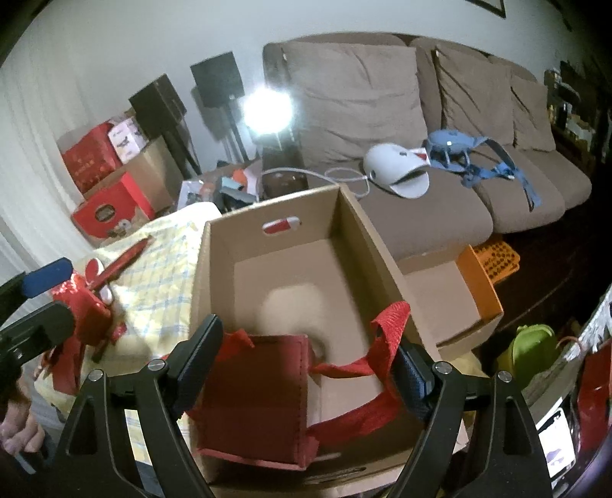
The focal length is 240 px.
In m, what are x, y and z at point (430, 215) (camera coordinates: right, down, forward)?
(0.378, -0.111, 0.602)

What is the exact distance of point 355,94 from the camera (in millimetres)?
715

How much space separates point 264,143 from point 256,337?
563 millimetres

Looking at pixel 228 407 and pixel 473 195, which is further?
pixel 473 195

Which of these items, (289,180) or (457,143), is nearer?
(289,180)

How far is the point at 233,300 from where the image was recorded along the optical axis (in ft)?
1.297

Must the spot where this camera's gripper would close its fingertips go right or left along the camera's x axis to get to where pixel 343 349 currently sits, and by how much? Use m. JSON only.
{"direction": "right", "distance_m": 0.060}

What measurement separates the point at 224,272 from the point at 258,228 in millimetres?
98

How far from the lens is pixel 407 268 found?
641mm

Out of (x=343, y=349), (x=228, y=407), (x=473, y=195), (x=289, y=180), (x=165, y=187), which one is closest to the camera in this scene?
(x=228, y=407)

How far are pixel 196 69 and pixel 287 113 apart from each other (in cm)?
57.5

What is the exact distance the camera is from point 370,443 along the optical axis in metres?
0.212

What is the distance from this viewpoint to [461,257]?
63.3 cm

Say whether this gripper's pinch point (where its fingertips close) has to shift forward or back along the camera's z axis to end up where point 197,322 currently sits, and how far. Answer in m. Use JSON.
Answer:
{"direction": "forward", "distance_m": 0.121}

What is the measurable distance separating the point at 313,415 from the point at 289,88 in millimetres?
989

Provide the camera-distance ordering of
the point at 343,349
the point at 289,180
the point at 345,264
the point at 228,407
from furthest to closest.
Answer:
the point at 289,180 > the point at 345,264 > the point at 343,349 > the point at 228,407

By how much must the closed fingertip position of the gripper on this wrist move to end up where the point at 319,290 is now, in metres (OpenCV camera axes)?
(0.030, 0.023, 0.254)

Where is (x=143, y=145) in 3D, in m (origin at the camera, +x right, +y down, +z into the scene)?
(-0.658, -0.455, 0.748)

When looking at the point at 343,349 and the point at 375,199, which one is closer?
the point at 343,349

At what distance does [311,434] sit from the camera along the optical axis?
15.1 centimetres

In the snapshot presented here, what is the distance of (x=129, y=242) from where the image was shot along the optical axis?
45.8 cm

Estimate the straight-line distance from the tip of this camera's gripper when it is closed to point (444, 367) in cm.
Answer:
8.1

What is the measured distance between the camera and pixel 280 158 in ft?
1.912

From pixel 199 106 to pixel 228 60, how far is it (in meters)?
0.341

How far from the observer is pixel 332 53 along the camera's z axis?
2.159 feet

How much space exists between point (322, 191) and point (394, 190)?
0.374 m

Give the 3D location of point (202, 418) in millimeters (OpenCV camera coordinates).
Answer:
(-90, 151, 165)
